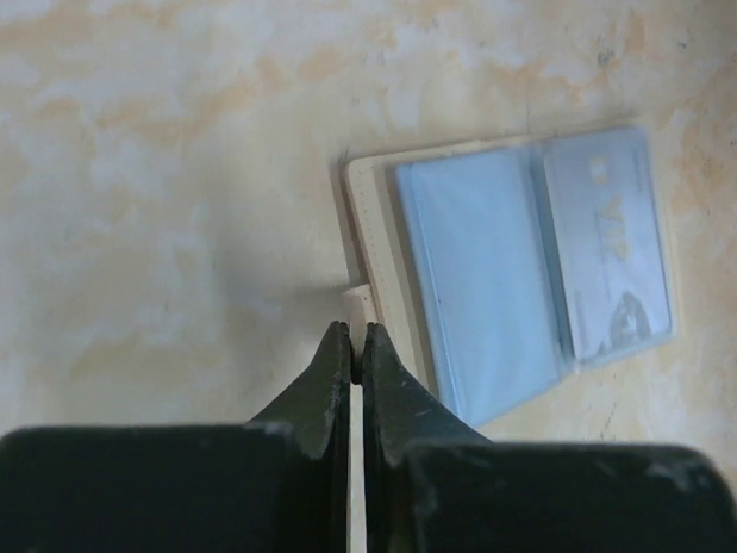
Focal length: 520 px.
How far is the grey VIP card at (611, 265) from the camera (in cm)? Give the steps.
True size ≈ 9.7 cm
Edges: (592, 133), (624, 354)
Size in the image = √((624 - 592)² + (354 - 133)²) = 223 px
Depth = focal length · true size / size in the image = 520 · 9.7 / 223 = 22.6 cm
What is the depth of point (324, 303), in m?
0.175
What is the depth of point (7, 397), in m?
0.137
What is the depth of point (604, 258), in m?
0.219
